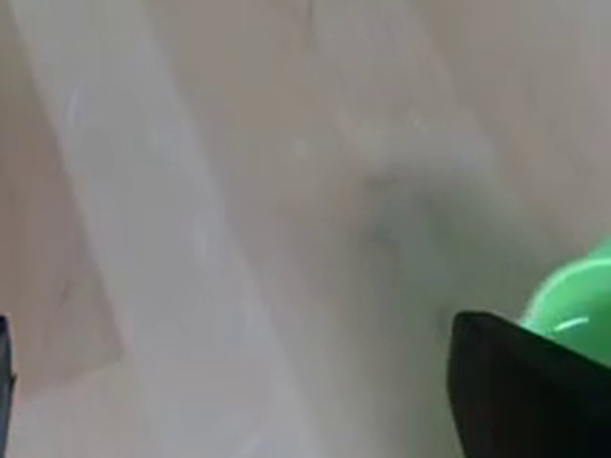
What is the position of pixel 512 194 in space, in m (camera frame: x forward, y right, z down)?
(0.315, 0.065, -0.011)

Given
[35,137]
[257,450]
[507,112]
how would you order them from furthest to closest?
[507,112], [35,137], [257,450]

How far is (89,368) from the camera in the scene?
0.267m

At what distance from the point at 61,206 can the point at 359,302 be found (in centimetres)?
9.8

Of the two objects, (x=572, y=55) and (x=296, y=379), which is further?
(x=572, y=55)

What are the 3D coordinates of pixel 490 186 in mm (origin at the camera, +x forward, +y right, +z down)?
(316, 58, -14)

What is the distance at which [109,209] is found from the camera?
290mm

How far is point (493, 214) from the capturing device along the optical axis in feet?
1.021

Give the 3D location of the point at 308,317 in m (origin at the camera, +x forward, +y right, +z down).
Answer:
(0.285, 0.000, 0.027)

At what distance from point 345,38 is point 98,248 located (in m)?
0.119

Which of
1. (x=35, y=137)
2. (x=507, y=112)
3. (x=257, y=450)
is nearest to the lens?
(x=257, y=450)

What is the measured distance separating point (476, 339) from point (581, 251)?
0.217m

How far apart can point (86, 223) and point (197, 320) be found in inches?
1.86

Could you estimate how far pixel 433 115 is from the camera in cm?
32.4

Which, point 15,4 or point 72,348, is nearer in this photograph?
point 72,348

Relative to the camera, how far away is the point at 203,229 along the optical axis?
0.292 metres

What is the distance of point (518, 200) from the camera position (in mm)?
315

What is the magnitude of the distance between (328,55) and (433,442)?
0.136 m

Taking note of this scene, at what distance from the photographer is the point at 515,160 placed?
1.056 feet

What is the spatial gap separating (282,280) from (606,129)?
4.96 inches

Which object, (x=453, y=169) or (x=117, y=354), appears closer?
(x=117, y=354)

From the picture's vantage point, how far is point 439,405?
0.920 ft

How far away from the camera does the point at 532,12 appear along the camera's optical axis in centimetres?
35.1
